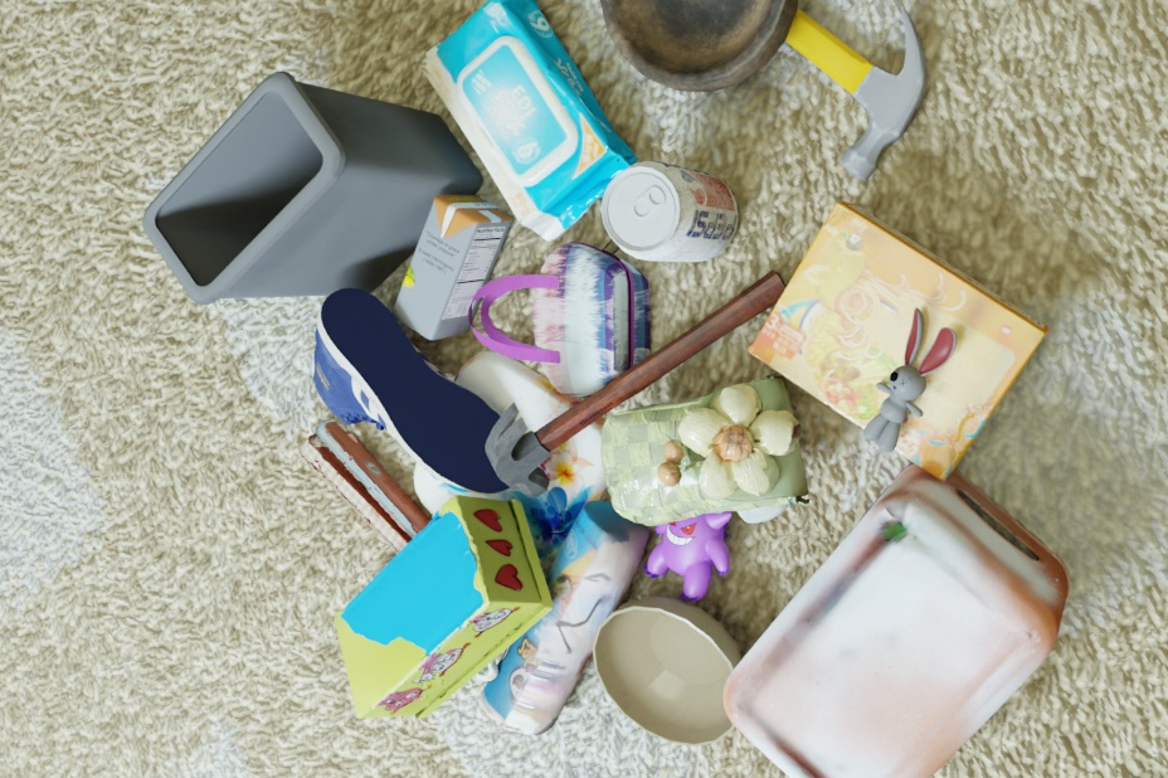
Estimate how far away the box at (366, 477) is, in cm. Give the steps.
Opposite edges: (315, 431), (414, 535)
Real span across the view ≈ 14.4 cm
Apparent span = √((414 − 315)² + (535 − 431)²) = 144 px
Focal length ≈ 1150 px
Distance = focal length × real span ÷ apparent span = 1150 × 14.4 ÷ 144 = 115.0 cm
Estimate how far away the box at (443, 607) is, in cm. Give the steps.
Opposite edges: (351, 696), (529, 528)
Real span across the view ≈ 22.8 cm
Apparent span = √((529 − 351)² + (696 − 528)²) = 245 px
Distance = focal length × real span ÷ apparent span = 1150 × 22.8 ÷ 245 = 107.0 cm
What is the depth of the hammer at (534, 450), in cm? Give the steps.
Opposite edges: (506, 486), (771, 273)
Real span across the view ≈ 29.5 cm
Apparent span = √((771 − 506)² + (486 − 273)²) = 340 px
Distance = focal length × real span ÷ apparent span = 1150 × 29.5 ÷ 340 = 99.8 cm
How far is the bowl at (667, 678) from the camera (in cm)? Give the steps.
Opposite edges: (594, 656), (741, 656)
Real span across the view ≈ 13.5 cm
Apparent span = 741 − 594 = 147 px
Distance = focal length × real span ÷ apparent span = 1150 × 13.5 ÷ 147 = 105.6 cm
